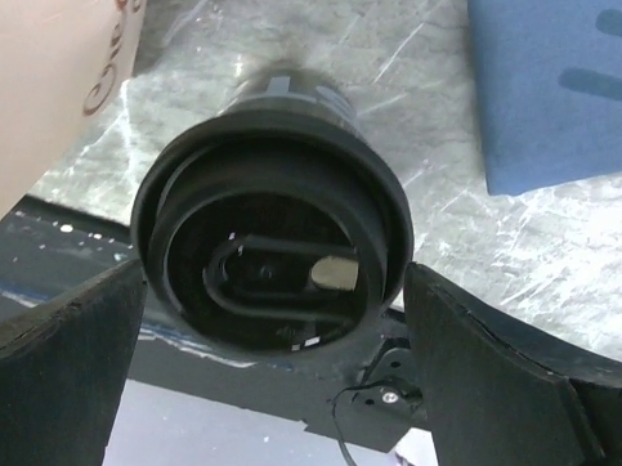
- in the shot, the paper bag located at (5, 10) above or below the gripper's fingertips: Above.
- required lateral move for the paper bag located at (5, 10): Left.
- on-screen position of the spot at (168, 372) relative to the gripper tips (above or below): Below.
